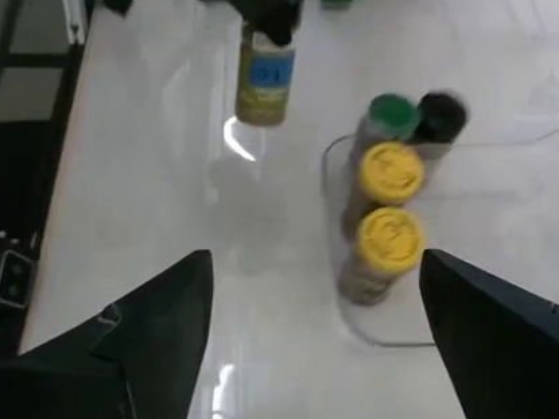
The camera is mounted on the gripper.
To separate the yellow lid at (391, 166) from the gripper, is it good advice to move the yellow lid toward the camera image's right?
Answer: yes
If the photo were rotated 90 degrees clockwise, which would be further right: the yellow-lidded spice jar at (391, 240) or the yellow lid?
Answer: the yellow lid
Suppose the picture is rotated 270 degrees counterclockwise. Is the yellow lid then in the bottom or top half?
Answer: bottom
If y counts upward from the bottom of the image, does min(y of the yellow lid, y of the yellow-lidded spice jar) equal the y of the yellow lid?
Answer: no
